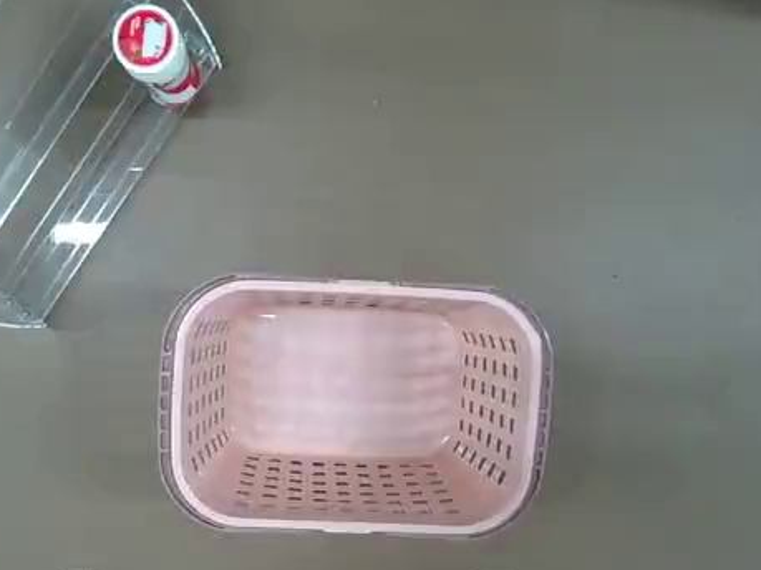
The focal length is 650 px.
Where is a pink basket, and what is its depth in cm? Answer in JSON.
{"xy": [350, 408], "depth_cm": 66.8}
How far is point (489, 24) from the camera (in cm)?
63.0
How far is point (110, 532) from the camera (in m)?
0.680
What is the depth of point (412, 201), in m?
0.650
